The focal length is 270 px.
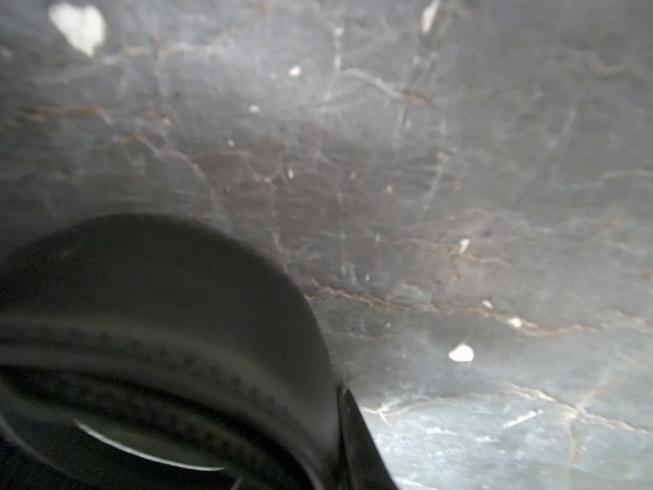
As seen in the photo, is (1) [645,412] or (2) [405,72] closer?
(2) [405,72]

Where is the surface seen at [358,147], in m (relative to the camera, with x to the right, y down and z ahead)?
(0.006, -0.018, 0.056)

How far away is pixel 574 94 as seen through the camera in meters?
0.05

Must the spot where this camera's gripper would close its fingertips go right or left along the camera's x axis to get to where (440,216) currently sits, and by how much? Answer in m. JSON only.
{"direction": "right", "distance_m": 0.027}

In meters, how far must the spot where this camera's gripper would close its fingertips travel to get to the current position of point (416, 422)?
0.04

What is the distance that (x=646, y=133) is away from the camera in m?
0.06

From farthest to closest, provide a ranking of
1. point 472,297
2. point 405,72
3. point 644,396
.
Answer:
1. point 644,396
2. point 472,297
3. point 405,72

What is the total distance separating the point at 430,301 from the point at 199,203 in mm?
62

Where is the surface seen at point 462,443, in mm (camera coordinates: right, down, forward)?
(54, 74, 110)

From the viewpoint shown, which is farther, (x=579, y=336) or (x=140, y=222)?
(x=579, y=336)

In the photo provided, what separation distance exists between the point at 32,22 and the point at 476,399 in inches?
5.58

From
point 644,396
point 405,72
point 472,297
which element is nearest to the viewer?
point 405,72

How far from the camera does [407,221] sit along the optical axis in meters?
0.06

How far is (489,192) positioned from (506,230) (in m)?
0.01

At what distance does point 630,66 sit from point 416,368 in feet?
0.26

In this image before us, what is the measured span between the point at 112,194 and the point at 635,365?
154 mm

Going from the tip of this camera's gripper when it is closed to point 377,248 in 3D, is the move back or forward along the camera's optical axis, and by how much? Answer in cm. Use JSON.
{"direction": "back", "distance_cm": 2.8}

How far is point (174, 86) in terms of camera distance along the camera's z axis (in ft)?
0.17

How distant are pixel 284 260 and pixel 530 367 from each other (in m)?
0.08

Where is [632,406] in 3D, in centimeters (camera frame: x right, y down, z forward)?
(10.8, 5.3, 9.8)

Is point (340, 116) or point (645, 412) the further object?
point (645, 412)

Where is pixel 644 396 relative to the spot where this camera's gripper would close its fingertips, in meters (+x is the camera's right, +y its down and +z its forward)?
(0.110, -0.002, 0.001)

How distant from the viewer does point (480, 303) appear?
7.5 centimetres

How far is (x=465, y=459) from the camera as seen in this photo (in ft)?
0.38

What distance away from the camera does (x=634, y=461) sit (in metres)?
0.12

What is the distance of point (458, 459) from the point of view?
11.6 centimetres

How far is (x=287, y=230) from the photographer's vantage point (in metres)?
0.06
